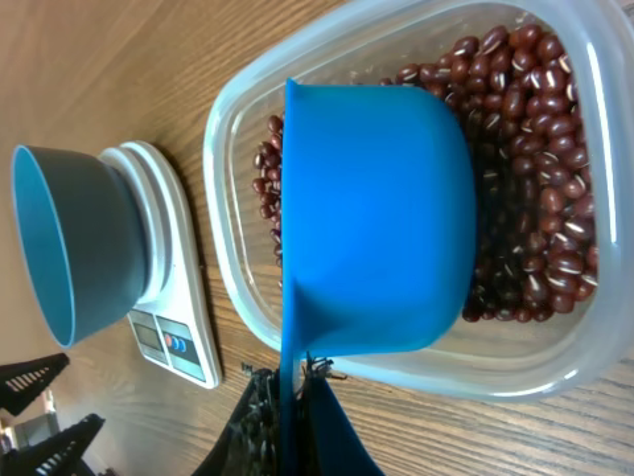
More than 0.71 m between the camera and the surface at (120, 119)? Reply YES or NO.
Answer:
NO
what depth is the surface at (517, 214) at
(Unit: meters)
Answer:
I'd estimate 0.134 m.
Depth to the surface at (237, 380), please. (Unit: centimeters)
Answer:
About 35.5 cm from the camera.
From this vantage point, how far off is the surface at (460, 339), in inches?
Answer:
5.8 in.
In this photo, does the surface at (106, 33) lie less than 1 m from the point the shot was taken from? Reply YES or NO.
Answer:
YES
